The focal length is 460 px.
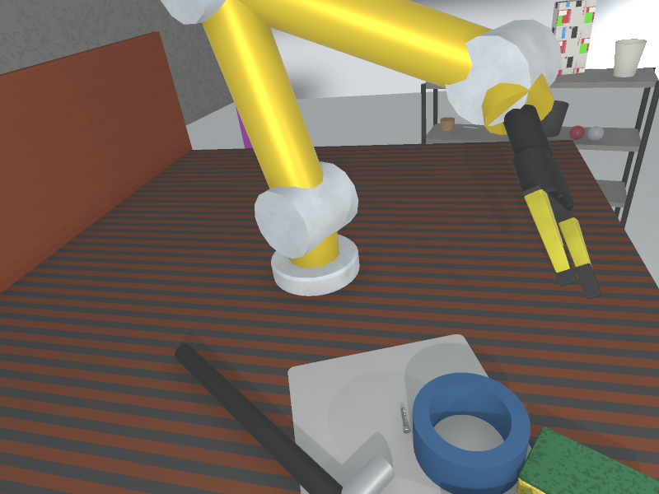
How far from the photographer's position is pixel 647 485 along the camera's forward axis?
1.263 ft

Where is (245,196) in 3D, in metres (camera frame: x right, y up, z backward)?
(-0.193, 0.117, -1.051)

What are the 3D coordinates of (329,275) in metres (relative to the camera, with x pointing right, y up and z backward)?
(-0.001, -0.043, -0.688)

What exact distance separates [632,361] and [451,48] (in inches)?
16.93

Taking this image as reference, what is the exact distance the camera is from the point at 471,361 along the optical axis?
558 millimetres

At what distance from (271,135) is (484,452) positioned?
454 mm

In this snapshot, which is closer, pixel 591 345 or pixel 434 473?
pixel 434 473

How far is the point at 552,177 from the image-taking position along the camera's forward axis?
0.495m

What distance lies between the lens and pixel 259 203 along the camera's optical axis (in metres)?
0.670

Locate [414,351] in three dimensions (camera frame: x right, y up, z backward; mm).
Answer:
(109, -134, -582)

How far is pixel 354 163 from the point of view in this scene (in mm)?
1147

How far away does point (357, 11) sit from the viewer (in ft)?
1.820

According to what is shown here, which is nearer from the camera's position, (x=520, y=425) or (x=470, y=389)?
(x=520, y=425)

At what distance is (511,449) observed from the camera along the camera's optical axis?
1.330 feet

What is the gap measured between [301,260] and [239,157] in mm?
670

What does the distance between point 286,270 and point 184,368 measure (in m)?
0.206

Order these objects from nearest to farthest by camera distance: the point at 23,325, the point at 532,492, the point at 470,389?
1. the point at 532,492
2. the point at 470,389
3. the point at 23,325

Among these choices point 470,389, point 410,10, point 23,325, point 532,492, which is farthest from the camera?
point 23,325

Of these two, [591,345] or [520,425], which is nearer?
[520,425]

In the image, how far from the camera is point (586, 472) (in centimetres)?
40.0

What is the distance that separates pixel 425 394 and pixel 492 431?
0.273ft

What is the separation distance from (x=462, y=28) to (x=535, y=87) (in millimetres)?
116

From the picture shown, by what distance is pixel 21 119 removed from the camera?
0.844 m
